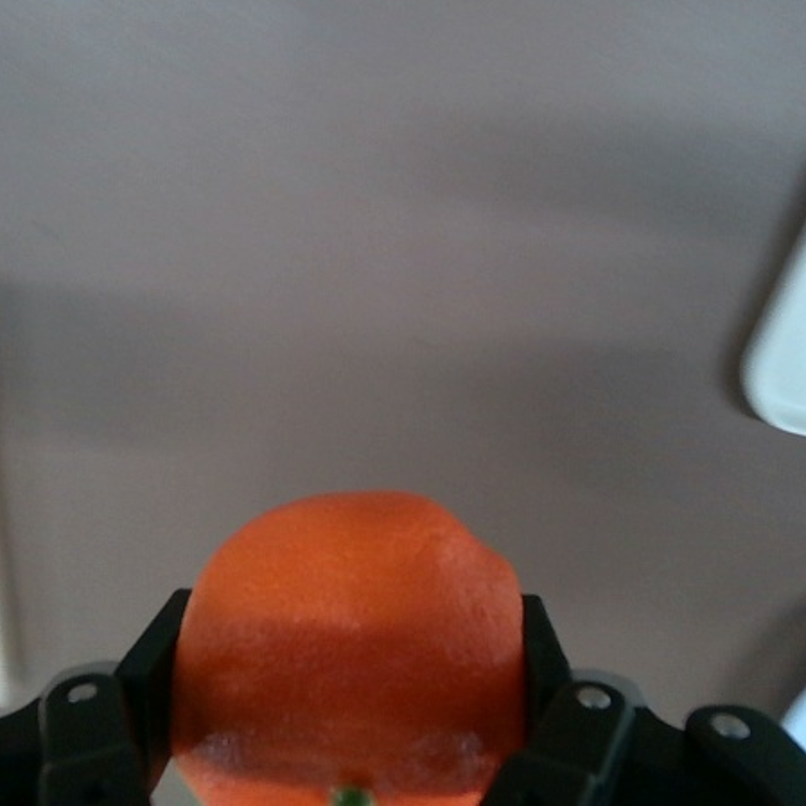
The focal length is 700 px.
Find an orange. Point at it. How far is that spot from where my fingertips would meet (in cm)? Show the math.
Where the fingertips would meet: at (356, 645), depth ~ 16.4 cm
Orange: at (349, 652), depth ~ 12.3 cm
Forward = object depth - fingertip depth = 12.3 - 16.4 = -4.1 cm
Right of the fingertips ~ 0.1 cm
Down from the fingertips ~ -1.4 cm
Total distance = sqrt(forward**2 + right**2 + down**2) = sqrt((-4.1)**2 + 0.1**2 + (-1.4)**2) = 4.3 cm
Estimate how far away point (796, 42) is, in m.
0.27
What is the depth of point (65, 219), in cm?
28.9
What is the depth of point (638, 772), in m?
0.10
